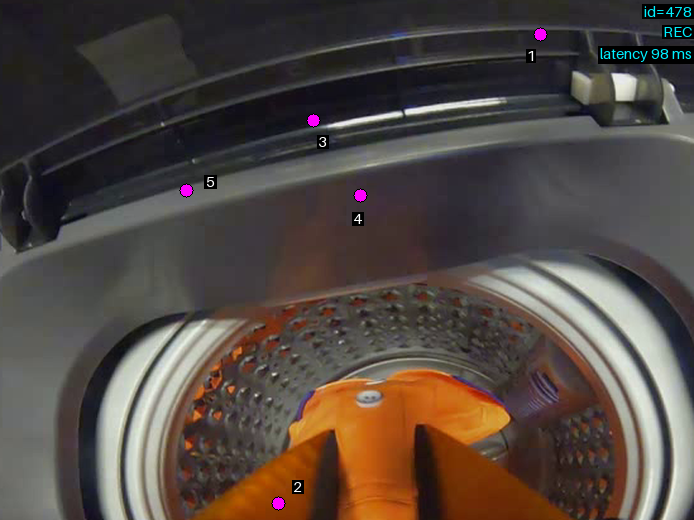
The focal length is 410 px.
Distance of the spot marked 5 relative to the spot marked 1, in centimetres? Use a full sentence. The vector from the spot marked 1 to the spot marked 5 has a length of 10.3 cm.
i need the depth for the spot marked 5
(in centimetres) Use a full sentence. Looking through the camera, the spot marked 5 is about 9.8 cm away.
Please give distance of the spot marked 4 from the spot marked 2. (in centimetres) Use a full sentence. From the spot marked 4 to the spot marked 2 it is 9.3 cm.
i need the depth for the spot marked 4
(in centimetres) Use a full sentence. From the lens, the spot marked 4 is about 9.3 cm away.
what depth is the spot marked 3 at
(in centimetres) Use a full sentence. Relative to the camera, the spot marked 3 sits at a depth of 10.5 cm.
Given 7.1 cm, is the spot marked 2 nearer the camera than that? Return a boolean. False
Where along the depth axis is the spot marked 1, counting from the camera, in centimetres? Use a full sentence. The photo places the spot marked 1 at a depth of 8.5 cm.
